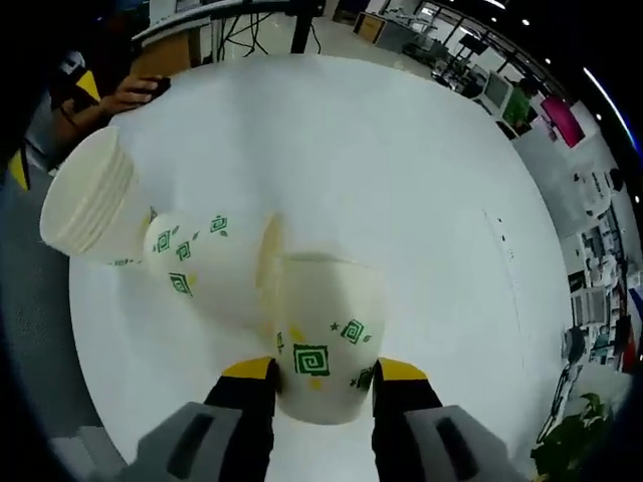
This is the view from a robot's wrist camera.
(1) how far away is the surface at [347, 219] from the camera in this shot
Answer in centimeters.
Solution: 19.2
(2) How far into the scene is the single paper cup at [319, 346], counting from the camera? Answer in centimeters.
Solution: 8.6
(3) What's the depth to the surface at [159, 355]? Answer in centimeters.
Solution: 12.0
